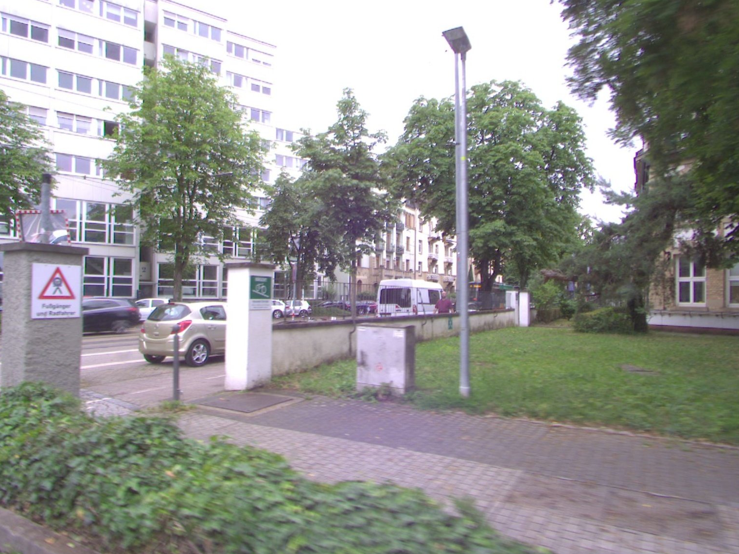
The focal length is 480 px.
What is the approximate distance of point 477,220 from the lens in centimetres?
3248

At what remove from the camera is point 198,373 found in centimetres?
943

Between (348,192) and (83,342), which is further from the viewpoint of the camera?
(348,192)

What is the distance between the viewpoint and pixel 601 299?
60.4 feet

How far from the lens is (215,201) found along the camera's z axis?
100ft

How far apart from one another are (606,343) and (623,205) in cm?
612

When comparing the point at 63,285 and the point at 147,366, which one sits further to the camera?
the point at 147,366

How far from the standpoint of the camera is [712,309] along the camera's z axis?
20.5 meters

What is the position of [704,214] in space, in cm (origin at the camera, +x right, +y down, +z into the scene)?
(995, -178, 1435)

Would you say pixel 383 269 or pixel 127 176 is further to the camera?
pixel 383 269

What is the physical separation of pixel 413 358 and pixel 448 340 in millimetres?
6964

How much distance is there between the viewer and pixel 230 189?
29613 millimetres

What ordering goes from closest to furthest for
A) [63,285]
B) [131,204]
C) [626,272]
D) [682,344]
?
[63,285] < [682,344] < [626,272] < [131,204]

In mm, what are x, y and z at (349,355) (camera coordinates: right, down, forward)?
(-409, 1563, 9791)

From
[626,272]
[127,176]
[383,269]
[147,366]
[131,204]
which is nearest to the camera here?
[147,366]

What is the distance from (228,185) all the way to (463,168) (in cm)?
2711

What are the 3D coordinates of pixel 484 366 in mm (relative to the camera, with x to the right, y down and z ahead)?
(2220, 1673, 9251)

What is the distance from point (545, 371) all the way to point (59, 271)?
24.4 ft

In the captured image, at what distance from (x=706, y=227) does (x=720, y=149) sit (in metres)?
12.6

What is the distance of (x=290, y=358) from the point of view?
319 inches

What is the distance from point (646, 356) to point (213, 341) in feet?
33.7

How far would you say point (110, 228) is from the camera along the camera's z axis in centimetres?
3431

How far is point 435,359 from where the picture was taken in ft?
32.8
